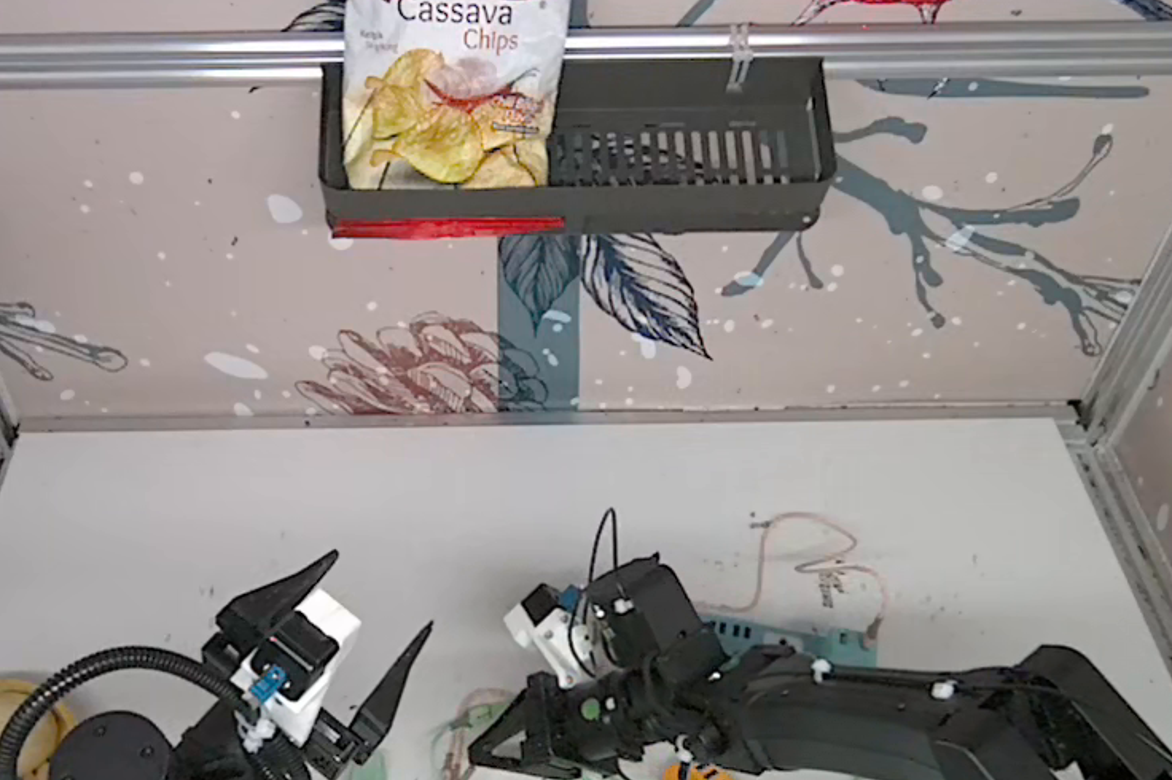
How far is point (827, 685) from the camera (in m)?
0.67
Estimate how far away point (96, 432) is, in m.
1.26
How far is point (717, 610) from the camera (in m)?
1.09
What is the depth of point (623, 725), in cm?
82.2
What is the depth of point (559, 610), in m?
0.90
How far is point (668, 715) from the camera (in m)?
0.77
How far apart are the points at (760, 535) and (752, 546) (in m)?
0.02
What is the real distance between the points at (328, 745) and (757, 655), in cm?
29.8
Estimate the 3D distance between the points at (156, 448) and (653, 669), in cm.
66.8
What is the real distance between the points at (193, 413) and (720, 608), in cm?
60.9
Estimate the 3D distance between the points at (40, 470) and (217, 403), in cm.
19.8
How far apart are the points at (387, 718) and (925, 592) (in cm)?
65.3
